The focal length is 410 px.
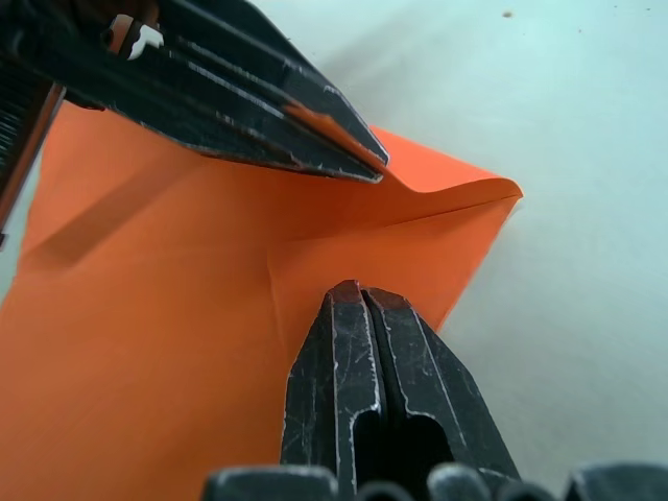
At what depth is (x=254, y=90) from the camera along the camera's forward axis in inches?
3.35

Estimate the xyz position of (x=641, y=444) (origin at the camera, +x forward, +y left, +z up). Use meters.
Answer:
(0.082, -0.062, -0.040)

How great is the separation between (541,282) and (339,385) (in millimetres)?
65

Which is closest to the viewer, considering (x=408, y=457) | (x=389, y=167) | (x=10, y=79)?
(x=408, y=457)

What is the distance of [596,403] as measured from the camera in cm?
8.7

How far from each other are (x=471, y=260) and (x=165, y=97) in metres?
0.079

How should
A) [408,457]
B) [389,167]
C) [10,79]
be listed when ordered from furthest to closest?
[389,167]
[10,79]
[408,457]

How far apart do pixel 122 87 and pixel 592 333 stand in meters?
0.115

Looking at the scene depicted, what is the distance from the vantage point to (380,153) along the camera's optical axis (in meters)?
0.096

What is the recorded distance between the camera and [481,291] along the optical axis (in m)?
0.102

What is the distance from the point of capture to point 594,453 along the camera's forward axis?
83 mm

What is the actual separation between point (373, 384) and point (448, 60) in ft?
0.389

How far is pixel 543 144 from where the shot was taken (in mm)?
115

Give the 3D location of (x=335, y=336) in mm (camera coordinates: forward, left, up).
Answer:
(69, 0, -15)

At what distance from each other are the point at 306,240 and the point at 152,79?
0.182 ft

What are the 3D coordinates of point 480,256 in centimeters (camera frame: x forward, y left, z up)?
(10.2, -3.7, -0.2)

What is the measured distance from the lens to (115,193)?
139 mm

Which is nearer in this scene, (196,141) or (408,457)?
(408,457)

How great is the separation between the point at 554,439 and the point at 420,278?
0.045 metres

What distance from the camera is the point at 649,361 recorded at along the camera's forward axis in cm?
8.8

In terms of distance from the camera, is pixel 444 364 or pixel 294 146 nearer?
pixel 444 364

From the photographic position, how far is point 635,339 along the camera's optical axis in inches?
3.55

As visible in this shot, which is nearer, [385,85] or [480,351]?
[480,351]
